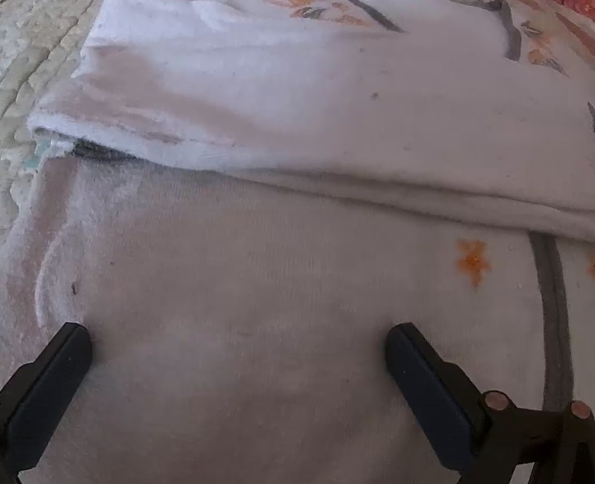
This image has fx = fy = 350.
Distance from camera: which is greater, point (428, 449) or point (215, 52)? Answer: Point (215, 52) is deeper.
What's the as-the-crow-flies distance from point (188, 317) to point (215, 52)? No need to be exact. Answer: It comes to 6 in.
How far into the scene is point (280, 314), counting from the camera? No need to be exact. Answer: Its depth is about 4 in.
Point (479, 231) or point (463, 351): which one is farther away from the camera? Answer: That would be point (479, 231).
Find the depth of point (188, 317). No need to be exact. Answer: The depth is 4 in.
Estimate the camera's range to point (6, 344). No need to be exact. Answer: It's about 4 in away.
